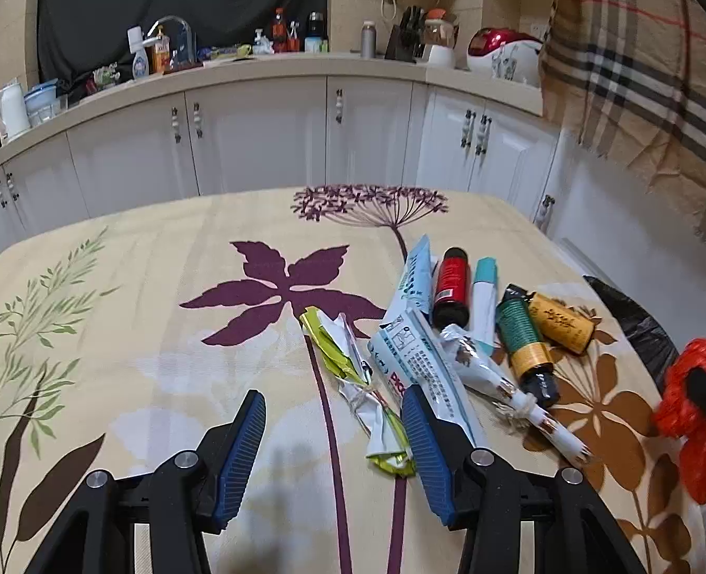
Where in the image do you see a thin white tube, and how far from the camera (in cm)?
(512, 390), 13.8 cm

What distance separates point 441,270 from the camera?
214 mm

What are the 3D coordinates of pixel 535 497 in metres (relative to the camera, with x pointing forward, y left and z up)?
(0.061, -0.050, -0.054)

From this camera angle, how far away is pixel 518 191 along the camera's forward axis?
690mm

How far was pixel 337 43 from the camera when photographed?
1197 mm

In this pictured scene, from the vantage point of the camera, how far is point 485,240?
284 mm

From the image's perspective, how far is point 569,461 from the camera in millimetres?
120

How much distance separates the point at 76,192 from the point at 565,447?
51.14 inches

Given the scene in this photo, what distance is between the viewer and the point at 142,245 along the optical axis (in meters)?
0.26

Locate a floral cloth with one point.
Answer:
(120, 332)

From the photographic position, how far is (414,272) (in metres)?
0.20

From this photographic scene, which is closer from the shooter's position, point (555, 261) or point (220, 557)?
point (220, 557)

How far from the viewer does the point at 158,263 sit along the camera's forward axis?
23.3 cm

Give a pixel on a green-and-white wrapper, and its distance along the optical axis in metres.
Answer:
(360, 390), 0.142 metres

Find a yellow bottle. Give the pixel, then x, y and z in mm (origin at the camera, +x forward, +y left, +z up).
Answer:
(562,324), at (177, -137, -21)

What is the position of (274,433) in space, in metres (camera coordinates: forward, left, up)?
(0.135, 0.036, -0.068)

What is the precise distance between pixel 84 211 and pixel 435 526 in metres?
1.26

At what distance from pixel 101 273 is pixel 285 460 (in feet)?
0.77

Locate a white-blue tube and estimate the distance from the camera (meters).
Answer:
(423, 364), 0.138 meters

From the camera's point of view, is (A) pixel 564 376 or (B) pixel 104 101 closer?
(A) pixel 564 376

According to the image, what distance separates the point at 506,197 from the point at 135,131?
1091 millimetres

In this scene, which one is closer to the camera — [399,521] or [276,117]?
[399,521]

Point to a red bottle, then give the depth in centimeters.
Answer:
(452, 285), 19.5 centimeters
